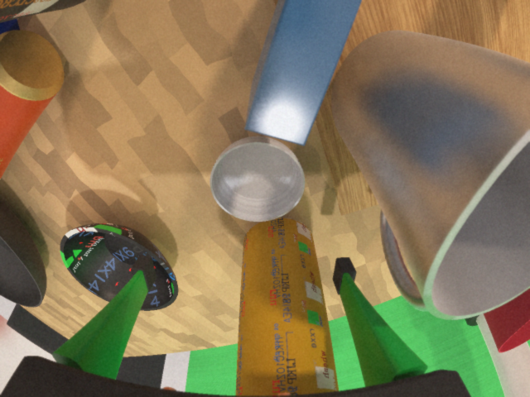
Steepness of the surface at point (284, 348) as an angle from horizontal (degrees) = 90
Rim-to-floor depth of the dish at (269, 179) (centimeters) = 1.7
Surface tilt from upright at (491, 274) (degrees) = 0
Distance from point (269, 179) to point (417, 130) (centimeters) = 11.6
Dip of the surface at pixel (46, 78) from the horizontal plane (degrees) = 90
